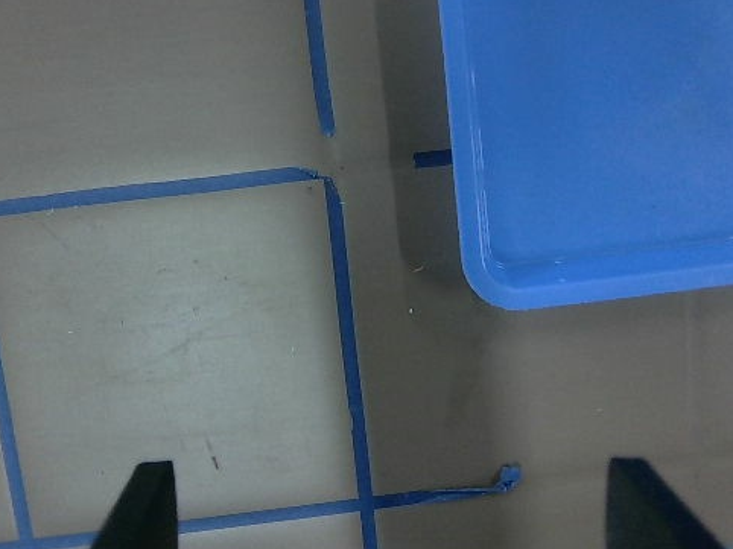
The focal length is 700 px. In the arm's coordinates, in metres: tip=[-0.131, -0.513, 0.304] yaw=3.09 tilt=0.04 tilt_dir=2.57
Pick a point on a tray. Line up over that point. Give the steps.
Tray: at (631, 9)
Going straight down, the gripper lands at: (341, 242)
Gap right in the picture: about 0.188 m
Gap up in the picture: about 0.148 m
Picture right, in the arm's axes = (cos(yaw), sin(yaw)) = (cos(3.09), sin(3.09)) = (-0.999, 0.052)
Picture up, in the arm's axes = (-sin(yaw), cos(yaw)) = (-0.052, -0.999)
Move = gap right * picture right + gap up * picture up = 0.188 * (-0.999, 0.052) + 0.148 * (-0.052, -0.999) = (-0.196, -0.138) m
Target = tip + move = (-0.131, -0.513) + (-0.196, -0.138) = (-0.327, -0.651) m
Length of the move = sqrt((-0.196)^2 + (-0.138)^2) = 0.240 m
Lined up before the move (within 0.02 m)? 0.240 >= 0.02, so no
